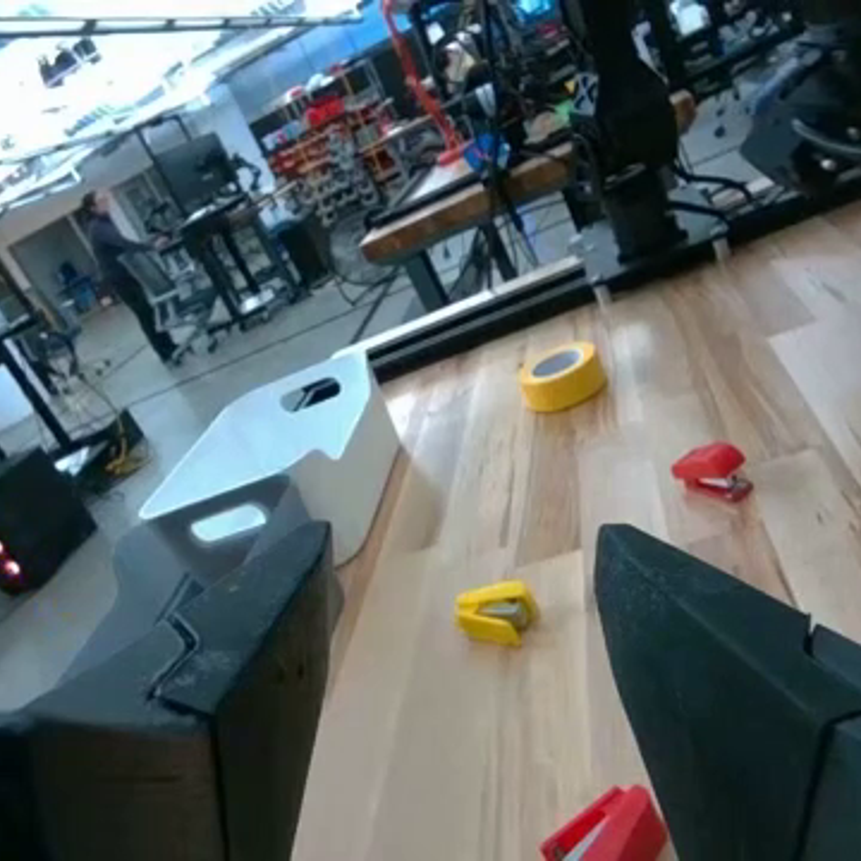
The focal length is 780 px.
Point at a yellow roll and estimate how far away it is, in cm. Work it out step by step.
Location: (558, 374)
Edge pixels: (522, 393), (598, 364)
Apparent span = sqrt((598 - 522)^2 + (393 - 364)^2) = 81 px
True span: about 5.9 cm
Depth = focal length * true span / apparent span = 780 * 5.9 / 81 = 56.8 cm
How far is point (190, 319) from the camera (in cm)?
519.7
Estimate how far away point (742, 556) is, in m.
0.355
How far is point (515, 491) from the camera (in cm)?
50.1
